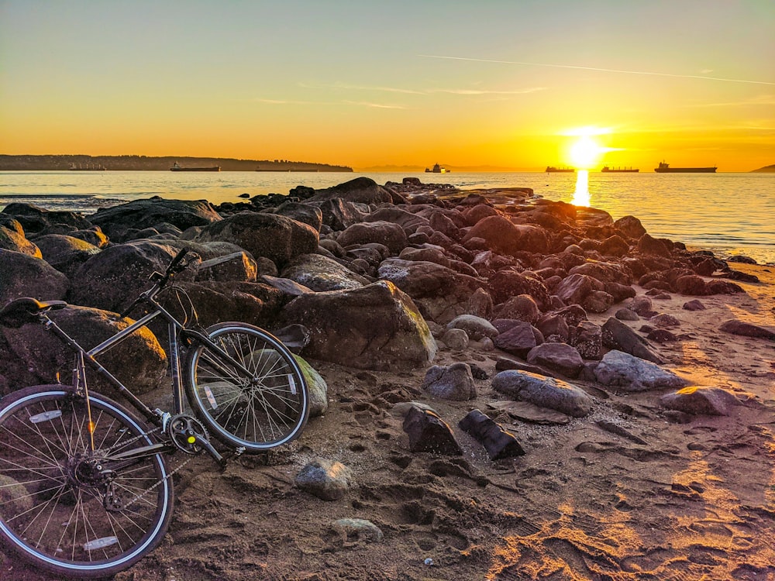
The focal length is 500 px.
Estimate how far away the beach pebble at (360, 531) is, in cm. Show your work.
Edge pixels: (331, 529), (381, 530)
True size ≈ 33.3 cm
Size in pixels = √((381 − 331)² + (530 − 529)²) = 50 px
Distance from the camera = focal length × true size ÷ size in pixels = 500 × 33.3 ÷ 50 = 333.0 cm
